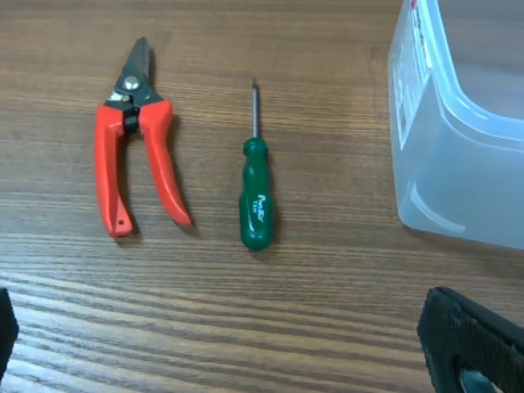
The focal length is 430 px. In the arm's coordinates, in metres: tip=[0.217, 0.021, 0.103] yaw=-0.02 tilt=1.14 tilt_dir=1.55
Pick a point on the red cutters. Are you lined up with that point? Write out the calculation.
Red cutters: pixel (158, 137)
Where the gripper would land if lowered straight down: below the picture
Offset right in the picture ≈ -0.039 m
Offset up in the picture ≈ 0.142 m
Picture right, in the arm's axes = (cos(yaw), sin(yaw)) = (cos(-0.02), sin(-0.02)) = (1.000, -0.020)
Picture up, in the arm's axes = (-sin(yaw), cos(yaw)) = (0.020, 1.000)
Move = offset right × picture right + offset up × picture up = -0.039 × (1.000, -0.020) + 0.142 × (0.020, 1.000) = (-0.036, 0.143) m
New position = tip + move = (0.217, 0.021) + (-0.036, 0.143) = (0.181, 0.164) m
Length of the move = √((-0.036)² + 0.143²) = 0.147 m
Lined up (within 0.02 m)? 0.147 ≥ 0.02, so no
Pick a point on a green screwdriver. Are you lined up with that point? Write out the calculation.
Green screwdriver: pixel (255, 186)
Where the gripper would land if lowered straight down: below the picture
Offset right in the picture ≈ 0.019 m
Offset up in the picture ≈ 0.104 m
Picture right, in the arm's axes = (cos(yaw), sin(yaw)) = (cos(-0.02), sin(-0.02)) = (1.000, -0.020)
Picture up, in the arm's axes = (-sin(yaw), cos(yaw)) = (0.020, 1.000)
Move = offset right × picture right + offset up × picture up = 0.019 × (1.000, -0.020) + 0.104 × (0.020, 1.000) = (0.021, 0.104) m
New position = tip + move = (0.217, 0.021) + (0.021, 0.104) = (0.238, 0.125) m
Length of the move = √(0.021² + 0.104²) = 0.106 m
Lined up (within 0.02 m)? 0.106 ≥ 0.02, so no
